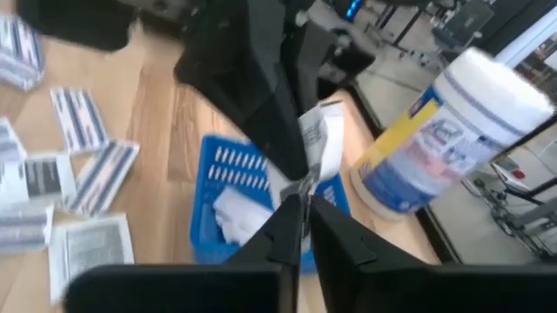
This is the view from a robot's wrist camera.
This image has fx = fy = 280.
Q: Would the test x < width / 2 evaluate to true for the blue-striped packet at <103, 173>?
A: yes
Q: To move the small white packet at <91, 243> to the centre of the picture, should it be slid left or right?
A: right
